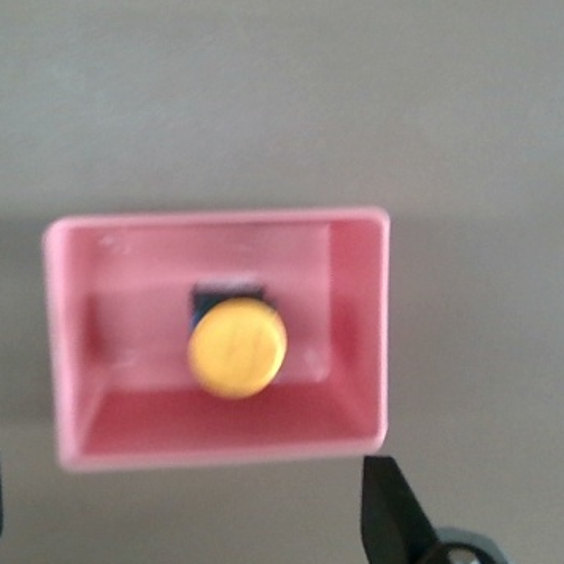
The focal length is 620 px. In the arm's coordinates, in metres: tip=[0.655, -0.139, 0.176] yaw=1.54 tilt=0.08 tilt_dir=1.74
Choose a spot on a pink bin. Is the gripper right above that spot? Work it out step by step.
Pink bin: at (134, 407)
Where the gripper would land: (181, 325)
Offset right in the picture: about -0.025 m
Offset up in the picture: about -0.039 m
Picture right, in the arm's axes = (cos(yaw), sin(yaw)) = (cos(1.54), sin(1.54)) = (0.031, 1.000)
Picture up, in the arm's axes = (-sin(yaw), cos(yaw)) = (-1.000, 0.031)
Move = offset right * picture right + offset up * picture up = -0.025 * (0.031, 1.000) + (-0.039) * (-1.000, 0.031) = (0.038, -0.026) m
New position = tip + move = (0.655, -0.139) + (0.038, -0.026) = (0.693, -0.165) m
Distance to move = sqrt(0.038^2 + (-0.026)^2) = 0.046 m
Lined up (within 0.02 m)? 0.046 >= 0.02, so no
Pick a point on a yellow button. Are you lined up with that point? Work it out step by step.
Yellow button: at (240, 340)
Where the gripper would land: (181, 325)
Offset right in the picture: about 0.025 m
Offset up in the picture: about 0.011 m, after correcting for the viewing angle (in raw pixels, the point is below the landing spot)
Picture right, in the arm's axes = (cos(yaw), sin(yaw)) = (cos(1.54), sin(1.54)) = (0.031, 1.000)
Picture up, in the arm's axes = (-sin(yaw), cos(yaw)) = (-1.000, 0.031)
Move = offset right * picture right + offset up * picture up = 0.025 * (0.031, 1.000) + 0.011 * (-1.000, 0.031) = (-0.010, 0.025) m
New position = tip + move = (0.655, -0.139) + (-0.010, 0.025) = (0.645, -0.114) m
Distance to move = sqrt((-0.010)^2 + 0.025^2) = 0.027 m
Lined up (within 0.02 m)? 0.027 >= 0.02, so no
